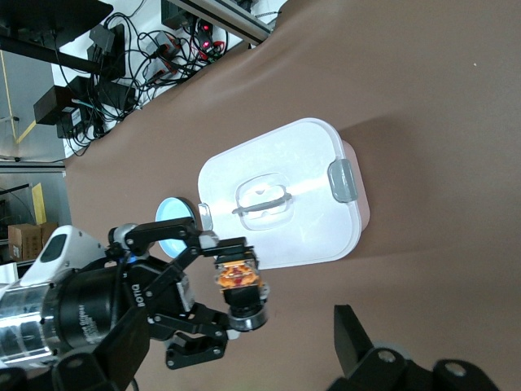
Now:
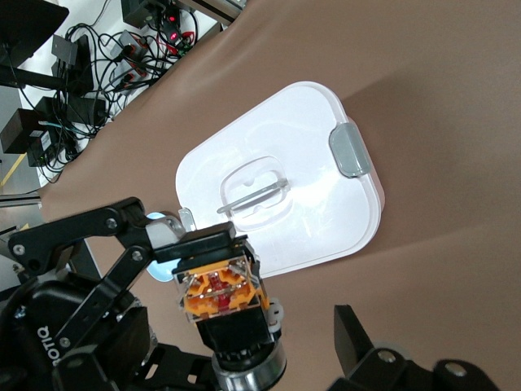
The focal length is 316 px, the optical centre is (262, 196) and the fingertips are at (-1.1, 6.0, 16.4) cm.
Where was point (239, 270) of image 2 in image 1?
[248, 265]
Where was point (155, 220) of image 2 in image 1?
[203, 232]
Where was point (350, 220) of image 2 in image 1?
[336, 234]
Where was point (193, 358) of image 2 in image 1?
[214, 312]
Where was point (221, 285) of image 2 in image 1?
[237, 272]
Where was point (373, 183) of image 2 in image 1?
[358, 208]
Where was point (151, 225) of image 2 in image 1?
[201, 235]
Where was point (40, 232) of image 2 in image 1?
[142, 233]
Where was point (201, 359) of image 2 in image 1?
[219, 313]
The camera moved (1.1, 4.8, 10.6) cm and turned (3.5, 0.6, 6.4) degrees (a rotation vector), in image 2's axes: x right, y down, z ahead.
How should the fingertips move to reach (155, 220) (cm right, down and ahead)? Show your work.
In image 1: (203, 232)
Lens distortion: small
With the camera's turn undone = (203, 232) rotated by (-3.5, -0.6, -6.4) degrees = (205, 258)
Disparity in x = 205 - 155 = 50 px
Pixels from centre = 205 - 262 = -57 px
Depth = (focal length · move right - pixels from centre · move ahead) / disparity = (316 · 1.1 - (-57) · 10.6) / 50 = (347.6 - (-604.2)) / 50 = 951.8 / 50 = 19.0 cm
Right of the camera = (x - centre x) · depth / focal length = (155 - 262) · 19.0 / 316 = -6.4 cm
Down from the camera = (y - centre y) · depth / focal length = (220 - 196) · 19.0 / 316 = 1.4 cm
From the fingertips = (right, down, depth) - fingertips = (-6.4, 1.4, 19.0) - (-1.1, 6.0, 16.4) = (-5.3, -4.6, 2.6) cm
Between the fingers? no
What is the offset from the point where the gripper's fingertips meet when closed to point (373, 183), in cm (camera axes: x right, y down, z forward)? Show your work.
In image 1: (358, 208)
Lens distortion: small
With the camera's turn undone = (358, 208) rotated by (-3.5, -0.6, -6.4) degrees = (357, 217)
Disparity in y = 217 - 183 = 34 px
Pixels from centre = 217 - 196 = 21 px
Depth = (focal length · move down - pixels from centre · move ahead) / disparity = (316 · 4.8 - 21 · 10.6) / 34 = (1516.8 - 222.6) / 34 = 1294.2 / 34 = 38.1 cm
Right of the camera = (x - centre x) · depth / focal length = (373 - 262) · 38.1 / 316 = 13.4 cm
Down from the camera = (y - centre y) · depth / focal length = (183 - 196) · 38.1 / 316 = -1.6 cm
From the fingertips = (right, down, depth) - fingertips = (13.4, -1.6, 38.1) - (-1.1, 6.0, 16.4) = (14.5, -7.6, 21.7) cm
Between the fingers? no
